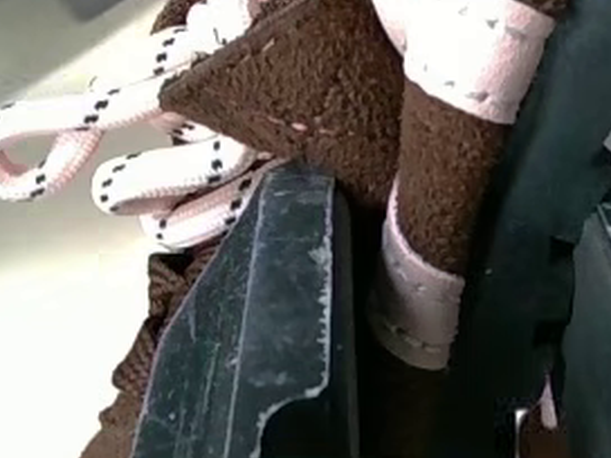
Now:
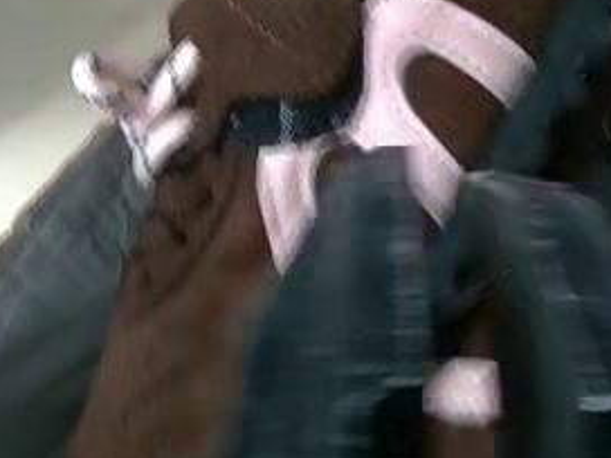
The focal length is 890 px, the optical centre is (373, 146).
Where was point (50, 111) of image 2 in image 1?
hidden
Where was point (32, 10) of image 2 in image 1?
hidden
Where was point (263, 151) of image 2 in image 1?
hidden
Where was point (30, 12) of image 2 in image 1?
hidden
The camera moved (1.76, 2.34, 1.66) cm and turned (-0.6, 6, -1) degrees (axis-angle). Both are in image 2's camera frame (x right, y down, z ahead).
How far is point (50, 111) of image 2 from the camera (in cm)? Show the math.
In image 1: hidden, so can't triangulate
Depth by eye: about 28.9 cm
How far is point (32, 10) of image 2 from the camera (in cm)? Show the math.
In image 1: hidden, so can't triangulate
Depth by eye: about 31.2 cm
